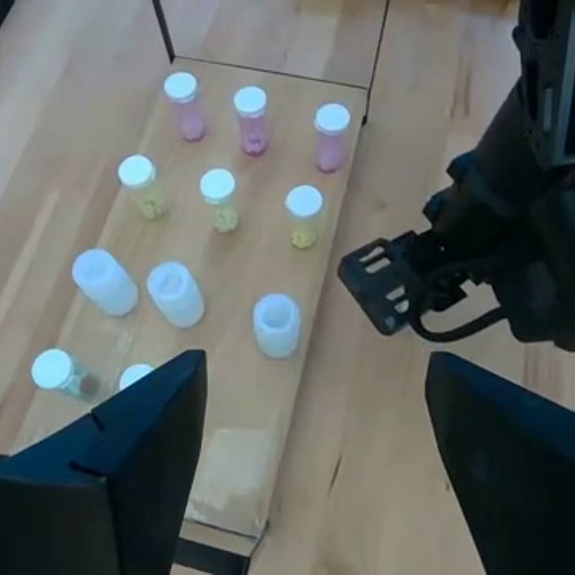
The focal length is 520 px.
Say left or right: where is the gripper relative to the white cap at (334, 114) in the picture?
left

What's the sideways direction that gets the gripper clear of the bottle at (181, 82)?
right

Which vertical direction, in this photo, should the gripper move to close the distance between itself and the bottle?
up

